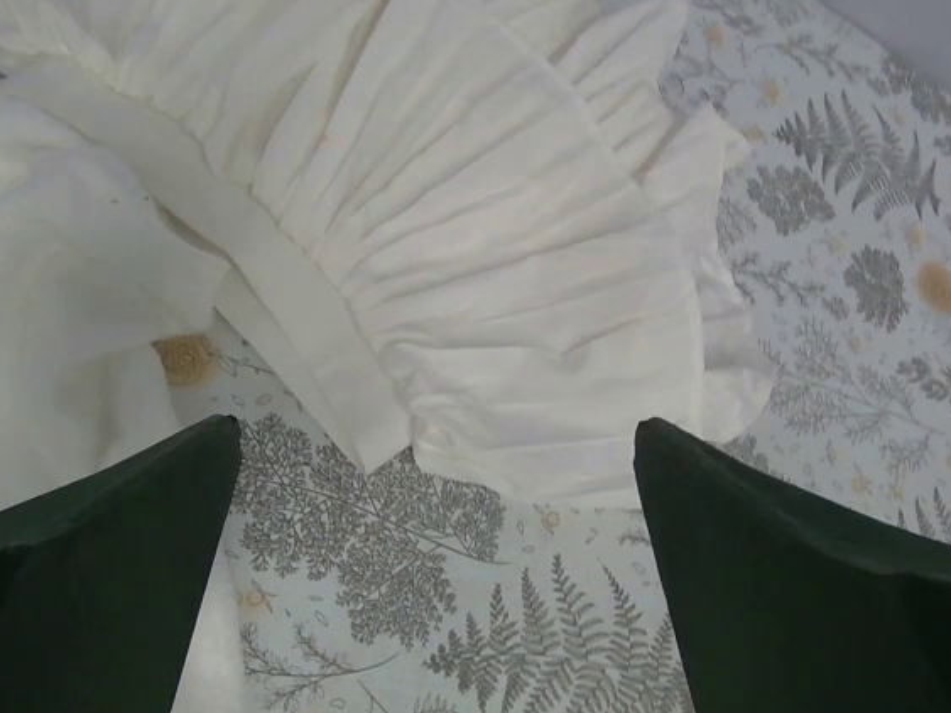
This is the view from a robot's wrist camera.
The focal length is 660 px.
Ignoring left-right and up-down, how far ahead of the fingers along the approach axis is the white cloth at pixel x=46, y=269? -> 11.1 cm.
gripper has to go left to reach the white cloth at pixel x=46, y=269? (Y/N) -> Y.
